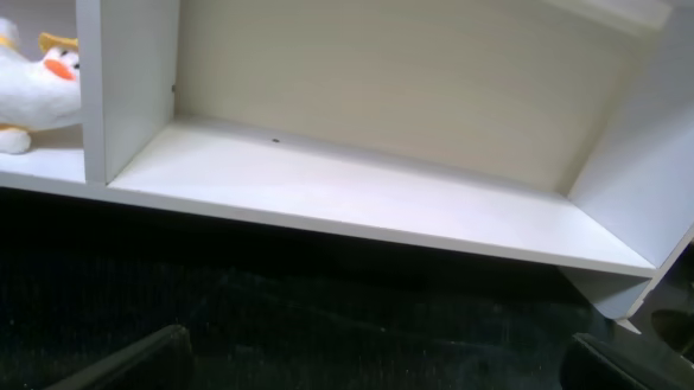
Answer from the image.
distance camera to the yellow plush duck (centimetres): 26.5
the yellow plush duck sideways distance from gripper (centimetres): 24.7 left
